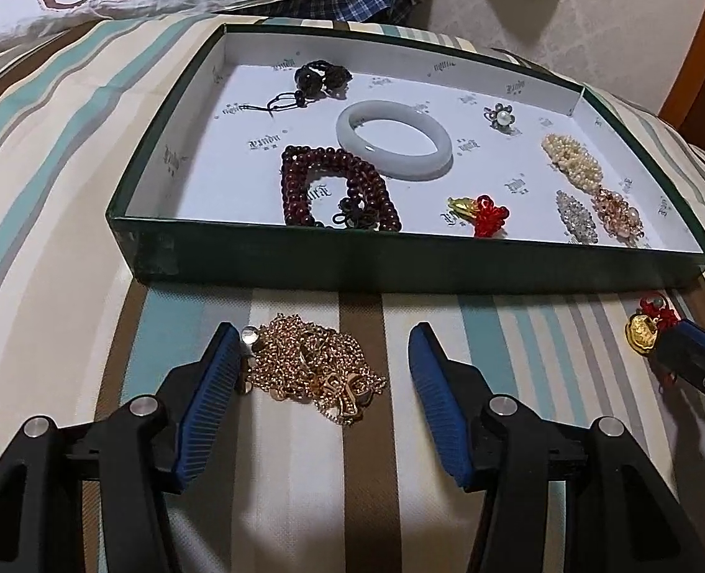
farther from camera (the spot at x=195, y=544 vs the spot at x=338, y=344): the spot at x=338, y=344
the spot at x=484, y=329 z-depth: 14.8 centimetres
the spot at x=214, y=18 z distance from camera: 34.7 centimetres
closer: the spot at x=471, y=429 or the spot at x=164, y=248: the spot at x=471, y=429
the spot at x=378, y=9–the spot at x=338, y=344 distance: 81.6 centimetres
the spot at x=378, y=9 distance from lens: 66.9 centimetres
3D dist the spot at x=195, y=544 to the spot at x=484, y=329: 12.8 centimetres
